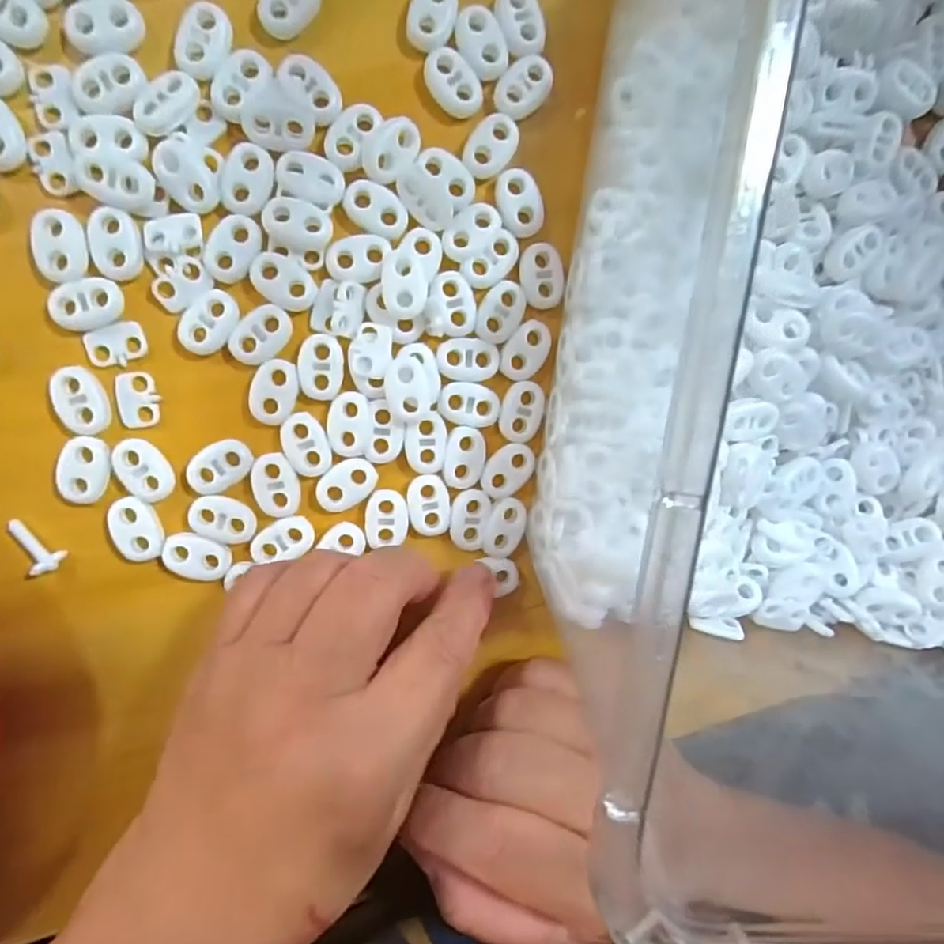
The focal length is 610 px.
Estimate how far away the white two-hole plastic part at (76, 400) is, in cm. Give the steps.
Edges: (79, 365), (79, 435)
Actual span: about 2.3 cm
Span in the image = 435 - 365 = 70 px
Depth = focal length * actual span / span in the image = 610 * 2.3 / 70 = 20.0 cm
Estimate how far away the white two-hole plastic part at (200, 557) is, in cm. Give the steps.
Edges: (163, 547), (228, 570)
Actual span: about 2.4 cm
Span in the image = sqrt((228 - 163)^2 + (570 - 547)^2) = 69 px
Depth = focal length * actual span / span in the image = 610 * 2.4 / 69 = 21.2 cm
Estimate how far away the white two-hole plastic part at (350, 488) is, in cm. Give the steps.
Edges: (316, 484), (376, 484)
Actual span: about 2.1 cm
Span in the image = 376 - 316 = 60 px
Depth = focal length * actual span / span in the image = 610 * 2.1 / 60 = 21.4 cm
